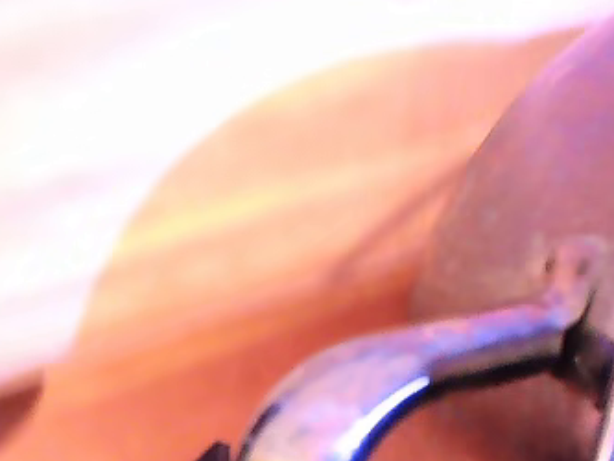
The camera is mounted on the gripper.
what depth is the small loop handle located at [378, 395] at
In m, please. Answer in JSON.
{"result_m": 0.091}

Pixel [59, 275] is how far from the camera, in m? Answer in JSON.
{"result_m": 0.219}

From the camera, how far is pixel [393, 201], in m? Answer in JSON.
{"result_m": 0.240}

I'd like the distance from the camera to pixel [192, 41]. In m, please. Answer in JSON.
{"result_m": 0.233}

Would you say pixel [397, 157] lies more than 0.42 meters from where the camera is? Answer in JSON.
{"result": false}

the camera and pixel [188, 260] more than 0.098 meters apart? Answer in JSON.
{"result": true}

